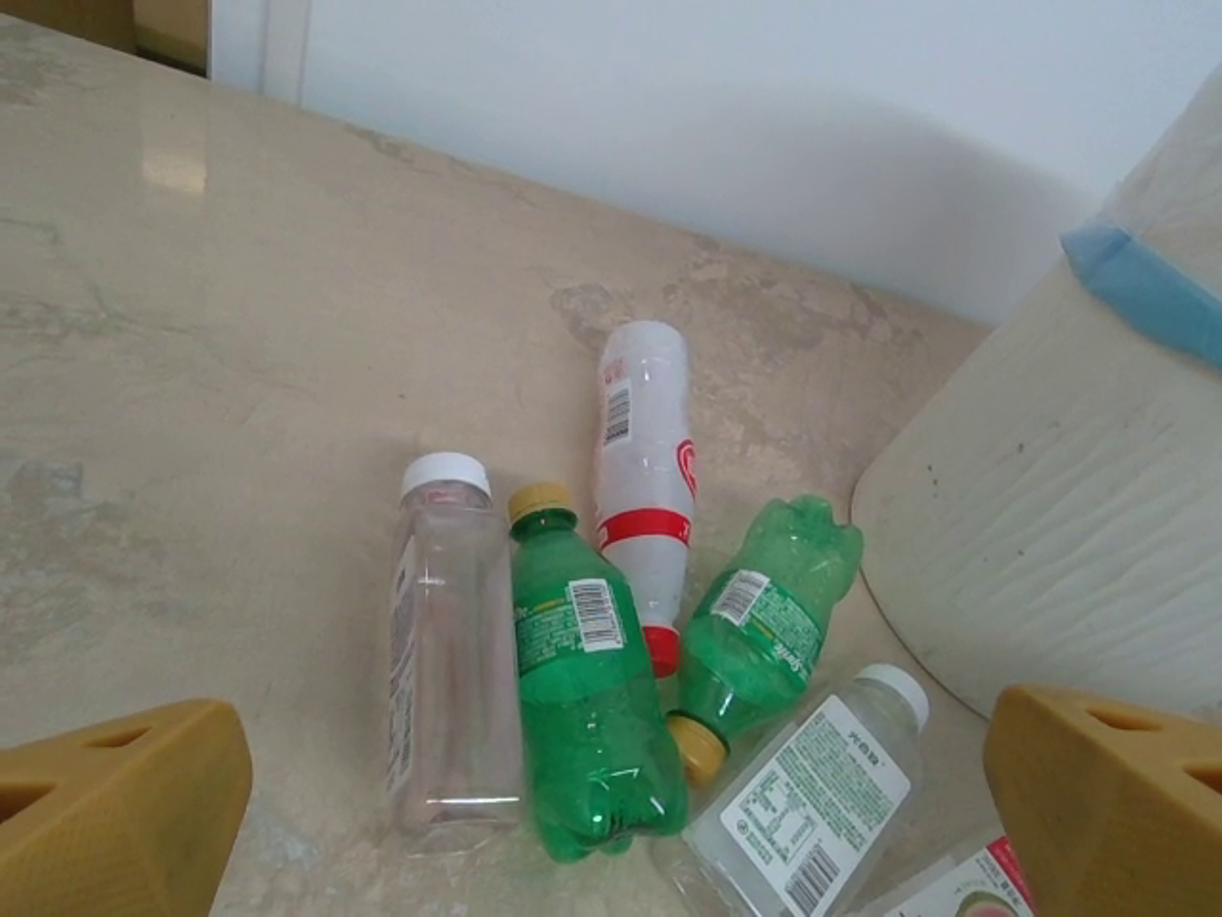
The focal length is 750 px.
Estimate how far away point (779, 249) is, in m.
0.703
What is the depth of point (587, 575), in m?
0.315
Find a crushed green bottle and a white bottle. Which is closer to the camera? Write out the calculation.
Crushed green bottle: pixel (764, 621), depth ≈ 34.4 cm
White bottle: pixel (644, 478), depth ≈ 38.4 cm
Compare the depths: 34.4 < 38.4
Closer: crushed green bottle
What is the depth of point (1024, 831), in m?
0.086
